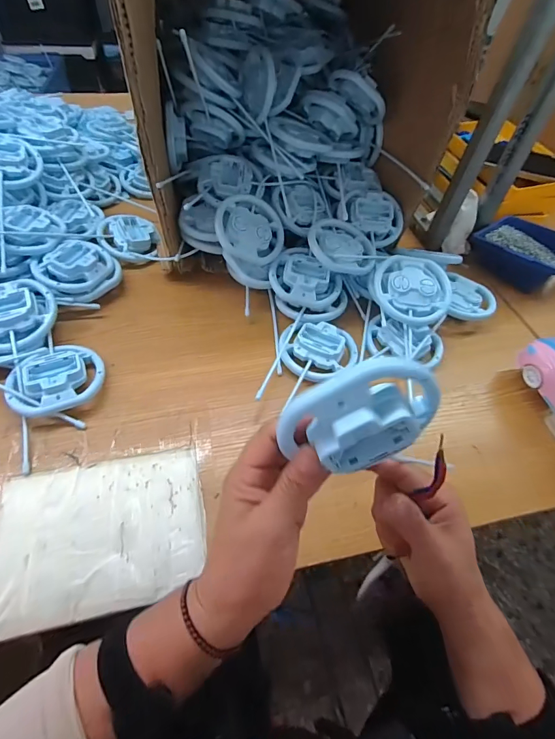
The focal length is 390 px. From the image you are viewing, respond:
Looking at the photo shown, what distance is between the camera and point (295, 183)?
0.584m

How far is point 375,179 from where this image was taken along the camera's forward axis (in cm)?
61.5

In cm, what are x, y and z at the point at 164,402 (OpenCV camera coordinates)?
(-14.0, 3.7, 48.4)

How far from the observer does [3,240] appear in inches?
19.70

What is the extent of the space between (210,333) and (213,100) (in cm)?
33.7

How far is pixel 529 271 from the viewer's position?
0.597 metres

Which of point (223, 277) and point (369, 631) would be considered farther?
point (369, 631)

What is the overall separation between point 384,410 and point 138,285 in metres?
0.470

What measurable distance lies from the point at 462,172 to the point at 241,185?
0.334 m

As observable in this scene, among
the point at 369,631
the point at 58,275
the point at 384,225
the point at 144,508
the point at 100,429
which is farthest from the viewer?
the point at 369,631

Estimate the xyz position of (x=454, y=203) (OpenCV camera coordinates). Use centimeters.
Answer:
(28.4, -27.0, 60.7)

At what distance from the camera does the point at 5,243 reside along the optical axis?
0.502 meters

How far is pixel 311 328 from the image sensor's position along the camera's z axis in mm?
525

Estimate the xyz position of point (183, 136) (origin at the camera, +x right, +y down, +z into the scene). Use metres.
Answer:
(-0.143, -0.355, 0.548)

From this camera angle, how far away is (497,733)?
1.016ft

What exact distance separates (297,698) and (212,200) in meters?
1.090

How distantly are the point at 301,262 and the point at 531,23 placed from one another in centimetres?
37.7

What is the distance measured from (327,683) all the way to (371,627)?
154 millimetres

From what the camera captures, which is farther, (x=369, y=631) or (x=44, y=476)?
(x=369, y=631)

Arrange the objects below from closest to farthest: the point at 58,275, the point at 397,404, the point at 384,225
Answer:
the point at 397,404 → the point at 58,275 → the point at 384,225

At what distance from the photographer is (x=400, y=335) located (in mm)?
525

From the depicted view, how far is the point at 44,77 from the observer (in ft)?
6.474
